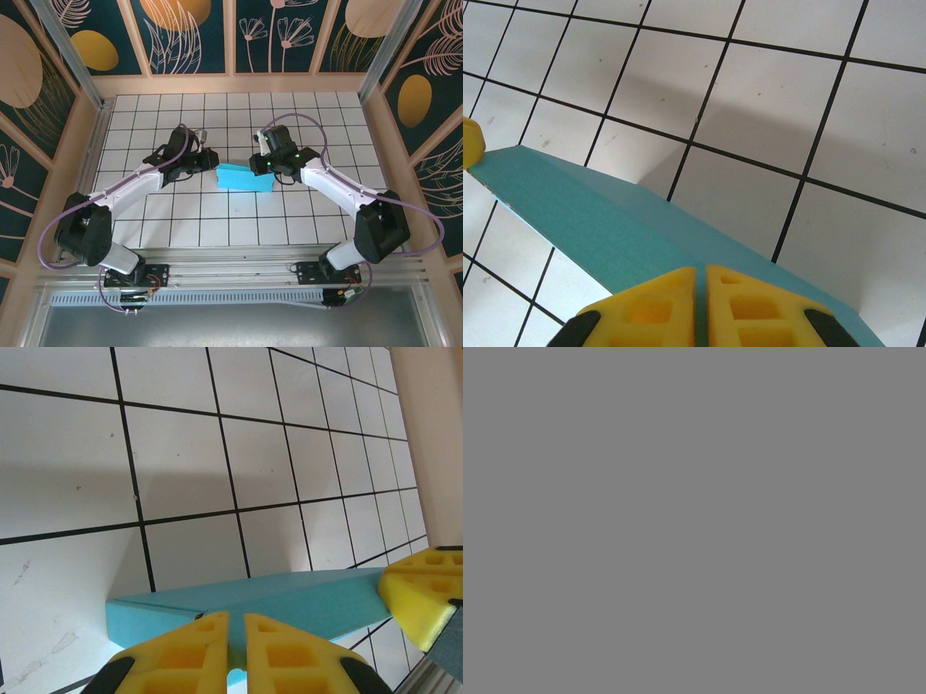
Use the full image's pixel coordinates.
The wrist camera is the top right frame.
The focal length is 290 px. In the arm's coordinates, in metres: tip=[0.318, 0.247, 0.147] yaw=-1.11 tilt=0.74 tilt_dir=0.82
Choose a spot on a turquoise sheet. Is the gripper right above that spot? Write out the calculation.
Turquoise sheet: at (594, 209)
Going straight down, the gripper lands at: (753, 257)
Gap right in the image ≈ -0.053 m
Gap up in the image ≈ 0.028 m
Image right, in the arm's axes = (cos(yaw), sin(yaw)) = (cos(-1.11), sin(-1.11)) = (0.445, -0.896)
Image up, in the arm's axes = (-sin(yaw), cos(yaw)) = (0.896, 0.445)
Move = gap right · image right + gap up · image up = -0.053 · (0.445, -0.896) + 0.028 · (0.896, 0.445) = (0.002, 0.060) m
New position = tip + move = (0.318, 0.247) + (0.002, 0.060) = (0.320, 0.307) m
Distance to move = √(0.002² + 0.060²) = 0.060 m
Lined up (within 0.02 m)? 0.060 ≥ 0.02, so no
